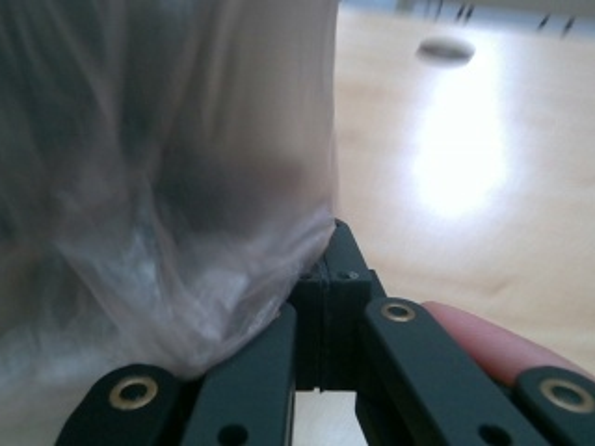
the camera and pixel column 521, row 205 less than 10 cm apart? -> nope
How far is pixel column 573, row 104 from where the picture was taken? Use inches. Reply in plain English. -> Seen from the camera, pixel column 573, row 104 lies at a depth of 12.5 in.
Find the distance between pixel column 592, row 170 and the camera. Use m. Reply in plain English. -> Pixel column 592, row 170 appears at a camera distance of 0.261 m.
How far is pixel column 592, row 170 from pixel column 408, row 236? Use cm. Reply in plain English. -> Straight-line distance, pixel column 592, row 170 to pixel column 408, row 236: 13.9 cm.
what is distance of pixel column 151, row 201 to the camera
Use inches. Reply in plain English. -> The distance between the lens and pixel column 151, row 201 is 3.8 in.
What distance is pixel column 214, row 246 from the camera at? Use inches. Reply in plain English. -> The camera sees pixel column 214, row 246 at a depth of 3.6 in.
